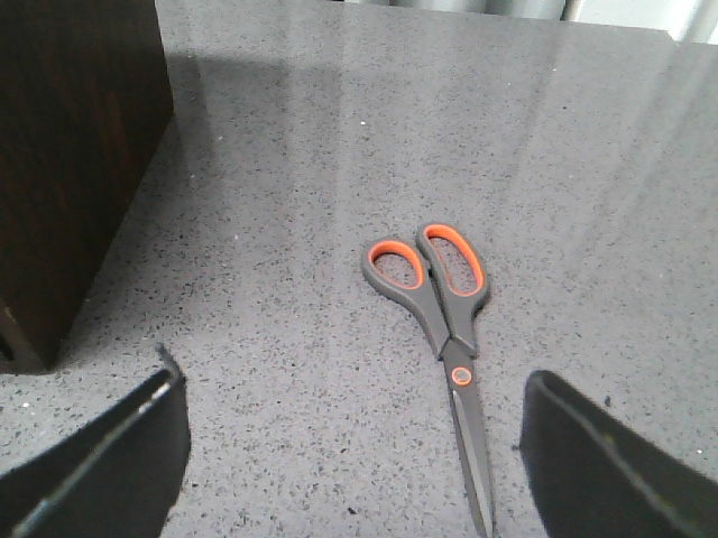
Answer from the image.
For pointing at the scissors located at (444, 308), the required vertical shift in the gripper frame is down.
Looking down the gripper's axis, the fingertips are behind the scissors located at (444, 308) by 0.198 metres.
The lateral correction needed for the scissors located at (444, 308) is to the right.
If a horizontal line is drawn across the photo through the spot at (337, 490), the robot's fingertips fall above it.
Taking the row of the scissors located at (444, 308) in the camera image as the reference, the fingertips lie below it.
